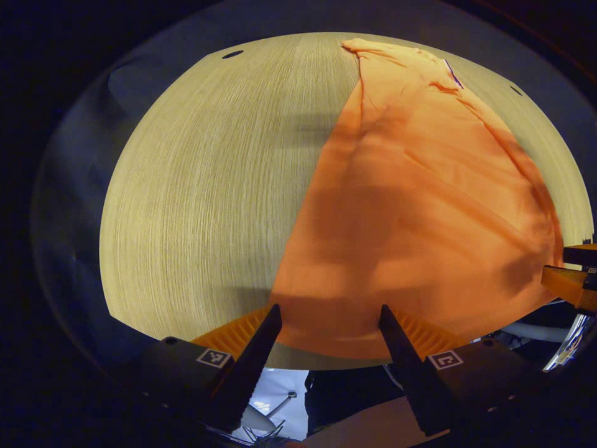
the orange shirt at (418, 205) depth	159 mm
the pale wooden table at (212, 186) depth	199 mm
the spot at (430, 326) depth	93 mm
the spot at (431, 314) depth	136 mm
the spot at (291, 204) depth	185 mm
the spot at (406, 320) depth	110 mm
